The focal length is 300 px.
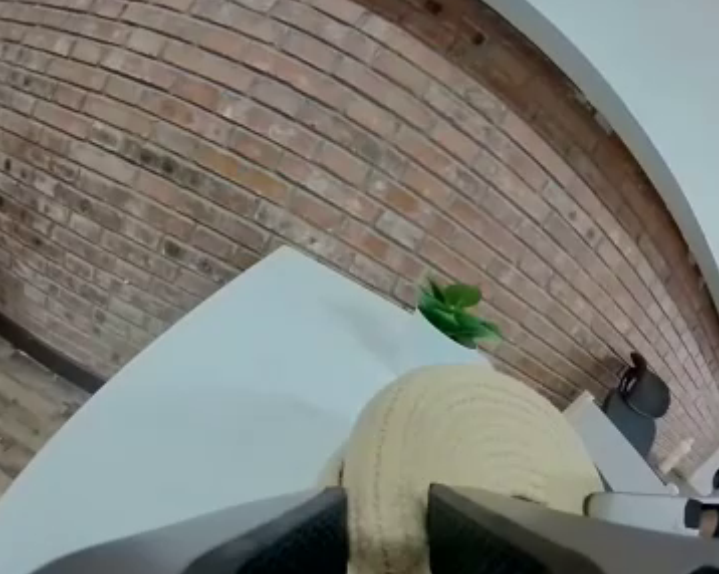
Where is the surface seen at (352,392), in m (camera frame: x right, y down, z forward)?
(-0.009, 0.125, 0.346)

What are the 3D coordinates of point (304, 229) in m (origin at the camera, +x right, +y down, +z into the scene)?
(-0.125, -0.131, 0.693)

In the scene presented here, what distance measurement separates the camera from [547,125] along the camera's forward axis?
61.4 cm

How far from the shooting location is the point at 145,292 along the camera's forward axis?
730mm

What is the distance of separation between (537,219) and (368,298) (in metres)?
0.466

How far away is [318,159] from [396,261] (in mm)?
289

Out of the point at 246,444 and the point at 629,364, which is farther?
the point at 629,364

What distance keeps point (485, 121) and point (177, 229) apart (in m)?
0.744

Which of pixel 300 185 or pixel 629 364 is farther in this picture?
pixel 629 364

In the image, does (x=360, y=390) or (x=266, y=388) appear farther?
(x=360, y=390)

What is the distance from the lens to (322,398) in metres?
0.311

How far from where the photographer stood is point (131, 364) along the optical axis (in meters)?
0.220

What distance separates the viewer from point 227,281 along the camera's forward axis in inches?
28.61

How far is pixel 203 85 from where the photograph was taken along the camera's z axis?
22.95 inches

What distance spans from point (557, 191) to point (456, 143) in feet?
0.932

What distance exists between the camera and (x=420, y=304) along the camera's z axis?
1.360ft

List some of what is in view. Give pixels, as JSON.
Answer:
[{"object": "box", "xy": [472, 420]}]

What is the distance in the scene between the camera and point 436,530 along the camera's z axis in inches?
3.38
